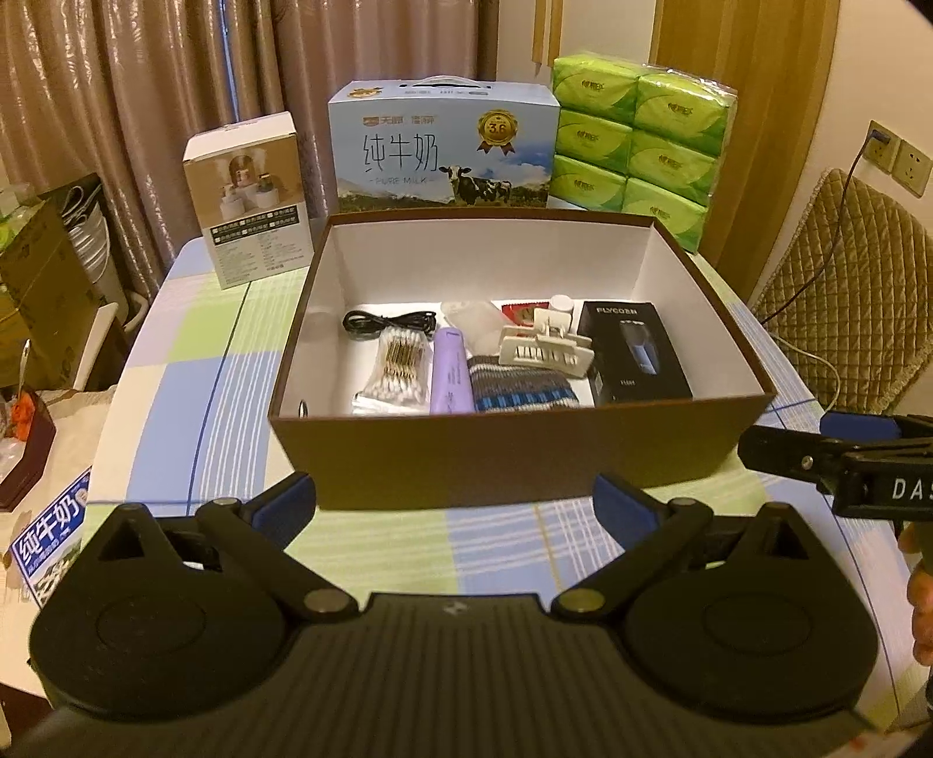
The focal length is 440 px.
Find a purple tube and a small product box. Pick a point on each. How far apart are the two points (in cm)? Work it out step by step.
Purple tube: at (452, 393), depth ≈ 37.2 cm
Small product box: at (636, 364), depth ≈ 36.3 cm
Offset across the image ≈ 16.5 cm
Depth offset = 37.2 - 36.3 = 0.9 cm
Distance = √(offset across the image² + depth offset²) = √(16.5² + 0.9²) = 16.5 cm
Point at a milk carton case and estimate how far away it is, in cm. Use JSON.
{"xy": [438, 140], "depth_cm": 46.2}
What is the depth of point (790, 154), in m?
0.651
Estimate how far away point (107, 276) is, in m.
1.077
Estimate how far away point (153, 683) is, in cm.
3.4
